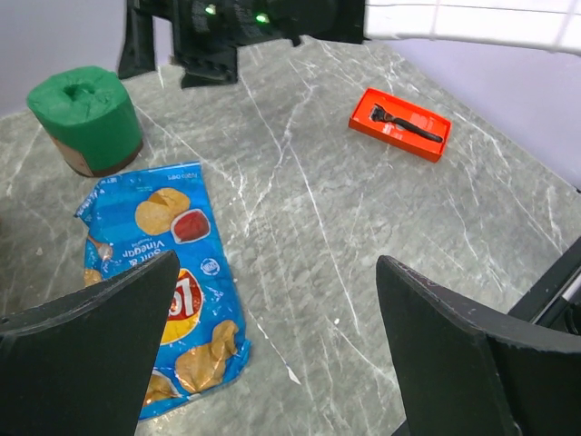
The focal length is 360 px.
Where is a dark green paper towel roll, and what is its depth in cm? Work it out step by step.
Pixel: (82, 104)
Edge pixels: (55, 143), (127, 93)
Size in the image = sqrt((127 - 55)^2 + (143 - 93)^2) = 88 px
True size: about 11.6 cm
Distance from the camera = focal length * true size / size in the image = 360 * 11.6 / 88 = 47.5 cm
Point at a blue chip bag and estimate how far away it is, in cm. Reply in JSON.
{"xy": [140, 213], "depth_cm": 47.9}
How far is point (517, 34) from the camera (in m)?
0.239
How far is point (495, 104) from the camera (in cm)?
72.5
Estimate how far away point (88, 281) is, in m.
0.425
